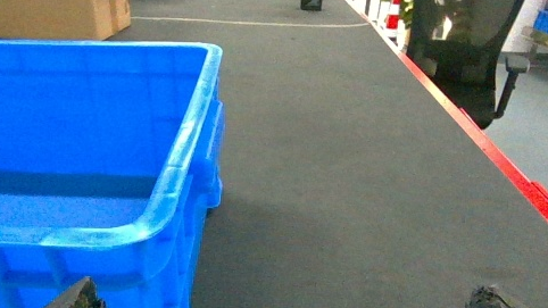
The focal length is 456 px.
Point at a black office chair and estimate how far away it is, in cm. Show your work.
Pixel: (465, 10)
Edge pixels: (412, 10), (510, 28)
Size in pixels = √((510 − 412)² + (28 − 10)²) = 100 px
Physical size ≈ 43.0 cm
Depth = focal length × physical size / size in pixels = 456 × 43.0 / 100 = 196.1 cm
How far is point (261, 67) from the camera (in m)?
1.01
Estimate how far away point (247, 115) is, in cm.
78.2
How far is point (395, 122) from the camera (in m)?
0.78
